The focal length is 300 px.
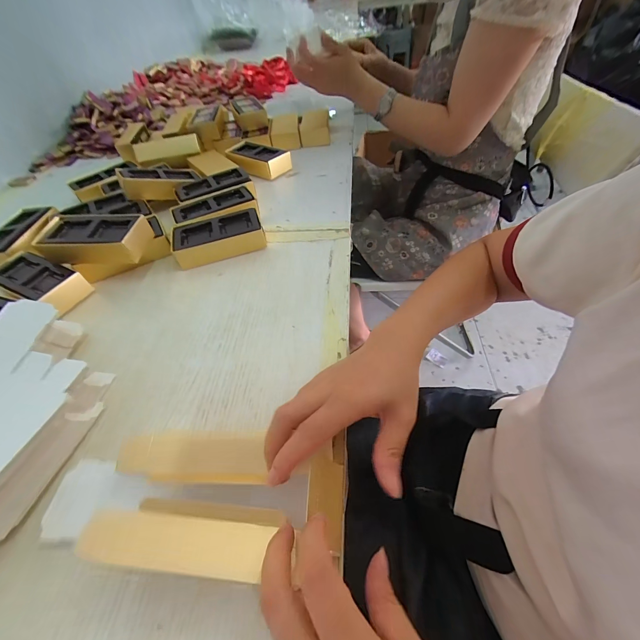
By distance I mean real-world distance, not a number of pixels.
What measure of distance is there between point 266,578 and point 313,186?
497 millimetres

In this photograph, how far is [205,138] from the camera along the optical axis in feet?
1.928

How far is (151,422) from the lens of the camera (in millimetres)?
264

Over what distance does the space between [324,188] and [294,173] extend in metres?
0.081

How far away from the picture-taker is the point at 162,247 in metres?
0.401

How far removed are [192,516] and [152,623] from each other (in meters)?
0.059

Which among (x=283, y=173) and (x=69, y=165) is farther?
(x=69, y=165)

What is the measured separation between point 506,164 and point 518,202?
0.120 m

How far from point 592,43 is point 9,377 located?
2.824 meters

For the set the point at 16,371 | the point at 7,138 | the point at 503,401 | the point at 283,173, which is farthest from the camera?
the point at 7,138

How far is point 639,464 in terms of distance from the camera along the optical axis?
0.562 feet

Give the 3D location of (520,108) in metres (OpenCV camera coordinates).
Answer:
(0.363, -0.382, 0.546)

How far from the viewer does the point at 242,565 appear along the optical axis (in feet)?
0.580

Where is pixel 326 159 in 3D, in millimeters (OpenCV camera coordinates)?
(12, -293, 550)

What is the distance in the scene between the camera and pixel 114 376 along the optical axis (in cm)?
29.8

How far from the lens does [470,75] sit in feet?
1.555

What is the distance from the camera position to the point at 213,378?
0.946 feet

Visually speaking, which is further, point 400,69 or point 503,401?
point 400,69

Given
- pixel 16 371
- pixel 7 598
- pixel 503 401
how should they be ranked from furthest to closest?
pixel 503 401, pixel 16 371, pixel 7 598

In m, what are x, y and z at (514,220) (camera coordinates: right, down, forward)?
(0.489, -0.251, 0.758)

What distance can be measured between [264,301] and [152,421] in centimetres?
16.2

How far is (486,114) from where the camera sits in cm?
52.5
